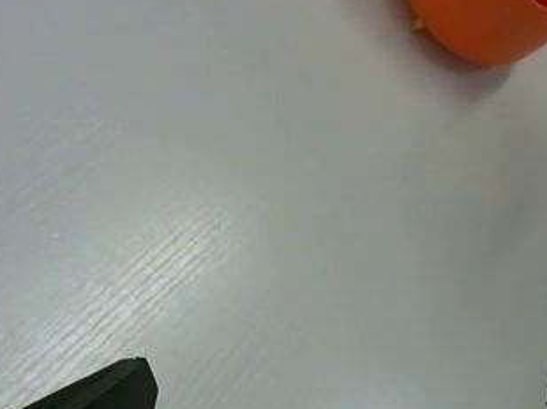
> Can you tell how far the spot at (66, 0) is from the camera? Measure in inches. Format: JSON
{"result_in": 16.8}
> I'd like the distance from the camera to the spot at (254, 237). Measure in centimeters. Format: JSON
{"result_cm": 42.1}
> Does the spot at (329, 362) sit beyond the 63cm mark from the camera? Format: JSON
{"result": false}
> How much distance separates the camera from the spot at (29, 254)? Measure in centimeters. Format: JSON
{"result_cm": 36.4}
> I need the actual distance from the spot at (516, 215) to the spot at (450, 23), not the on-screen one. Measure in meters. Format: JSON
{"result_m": 0.153}
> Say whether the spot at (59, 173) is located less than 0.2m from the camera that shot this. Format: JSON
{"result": false}
